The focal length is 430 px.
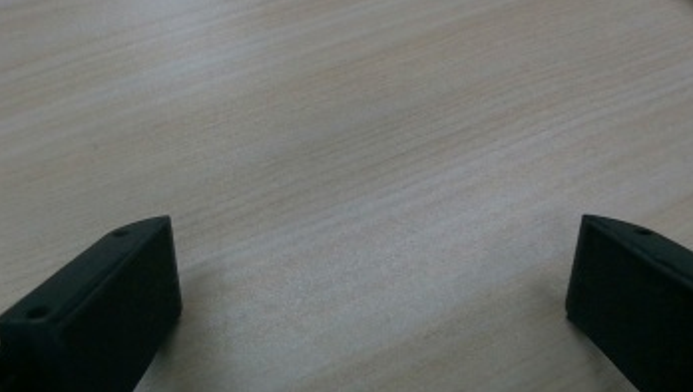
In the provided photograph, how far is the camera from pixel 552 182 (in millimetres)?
117

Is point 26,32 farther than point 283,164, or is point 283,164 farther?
point 26,32

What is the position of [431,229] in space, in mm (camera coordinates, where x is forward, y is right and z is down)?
(110, 21, 9)

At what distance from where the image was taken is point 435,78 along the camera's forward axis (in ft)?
0.44

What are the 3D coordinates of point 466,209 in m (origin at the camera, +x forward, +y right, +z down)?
(0.112, 0.031, 0.004)

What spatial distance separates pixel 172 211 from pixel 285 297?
1.48 inches

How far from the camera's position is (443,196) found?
0.11m

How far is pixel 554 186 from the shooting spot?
117mm

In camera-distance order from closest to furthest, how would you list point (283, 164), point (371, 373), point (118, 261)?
point (118, 261), point (371, 373), point (283, 164)

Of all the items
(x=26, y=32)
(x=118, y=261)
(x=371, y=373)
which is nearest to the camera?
(x=118, y=261)

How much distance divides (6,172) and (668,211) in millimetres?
176

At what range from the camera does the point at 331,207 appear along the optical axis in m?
0.11

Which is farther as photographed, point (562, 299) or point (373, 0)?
point (373, 0)

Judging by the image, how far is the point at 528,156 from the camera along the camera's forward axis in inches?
4.76

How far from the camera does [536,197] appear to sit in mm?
115

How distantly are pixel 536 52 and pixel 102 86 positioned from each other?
13.6 cm

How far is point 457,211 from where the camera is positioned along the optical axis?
0.368 ft

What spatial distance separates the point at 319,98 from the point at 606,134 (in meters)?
0.08

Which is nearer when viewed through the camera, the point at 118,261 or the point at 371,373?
the point at 118,261

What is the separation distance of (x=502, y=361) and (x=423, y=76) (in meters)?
0.08

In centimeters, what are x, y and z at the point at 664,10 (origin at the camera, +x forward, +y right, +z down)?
(15.0, 10.9, -6.3)

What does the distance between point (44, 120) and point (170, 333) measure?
3.00 inches

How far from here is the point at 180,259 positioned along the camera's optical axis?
104mm
